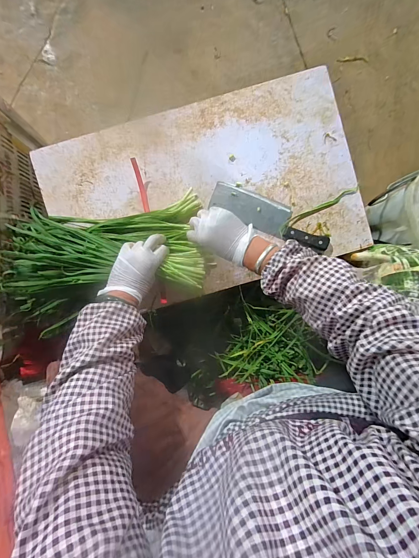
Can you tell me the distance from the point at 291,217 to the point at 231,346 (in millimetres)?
347

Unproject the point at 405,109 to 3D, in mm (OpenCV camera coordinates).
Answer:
(640, -553, 832)

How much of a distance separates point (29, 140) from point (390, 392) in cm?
91.3

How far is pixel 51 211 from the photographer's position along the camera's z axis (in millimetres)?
569

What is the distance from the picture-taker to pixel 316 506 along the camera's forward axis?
198 mm

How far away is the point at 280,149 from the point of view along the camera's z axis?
55.9 centimetres

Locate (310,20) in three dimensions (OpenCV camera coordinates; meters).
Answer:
(0.344, -0.880, 0.872)

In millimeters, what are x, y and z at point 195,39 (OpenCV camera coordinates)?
(-47, -802, 855)

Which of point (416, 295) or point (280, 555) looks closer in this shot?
point (280, 555)

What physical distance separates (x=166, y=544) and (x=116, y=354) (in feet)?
0.71

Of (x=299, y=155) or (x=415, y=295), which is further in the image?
(x=299, y=155)

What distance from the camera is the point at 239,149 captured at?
0.56m

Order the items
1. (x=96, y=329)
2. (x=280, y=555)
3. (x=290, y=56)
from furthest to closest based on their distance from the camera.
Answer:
1. (x=290, y=56)
2. (x=96, y=329)
3. (x=280, y=555)

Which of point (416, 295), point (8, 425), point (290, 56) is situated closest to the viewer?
point (416, 295)

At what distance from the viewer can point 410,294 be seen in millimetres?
427

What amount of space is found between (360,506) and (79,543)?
9.09 inches

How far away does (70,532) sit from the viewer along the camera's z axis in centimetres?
21.8

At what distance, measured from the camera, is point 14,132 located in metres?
0.62

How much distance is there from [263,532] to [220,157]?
23.16 inches

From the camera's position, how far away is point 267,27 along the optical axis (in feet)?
2.79

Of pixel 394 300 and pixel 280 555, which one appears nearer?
pixel 280 555

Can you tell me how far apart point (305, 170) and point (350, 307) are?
351mm

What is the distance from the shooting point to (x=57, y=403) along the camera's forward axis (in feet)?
1.06
